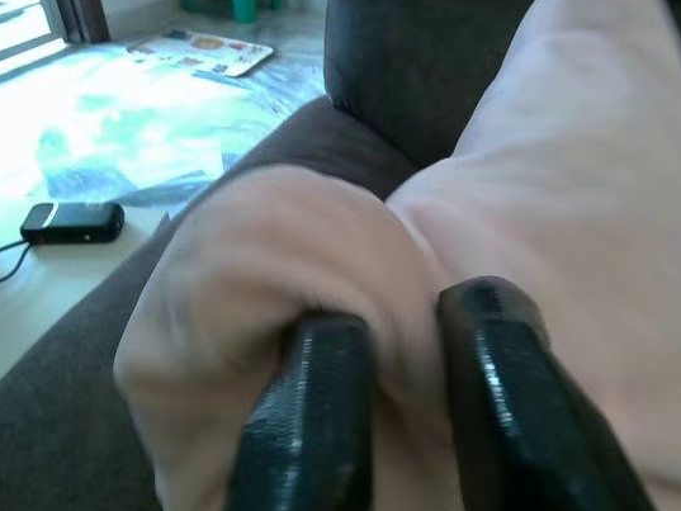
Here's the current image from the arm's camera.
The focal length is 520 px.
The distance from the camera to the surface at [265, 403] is 6.5 cm.
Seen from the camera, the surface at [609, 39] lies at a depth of 25.9 cm.
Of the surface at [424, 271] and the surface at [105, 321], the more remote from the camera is the surface at [105, 321].
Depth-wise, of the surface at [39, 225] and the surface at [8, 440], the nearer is the surface at [8, 440].
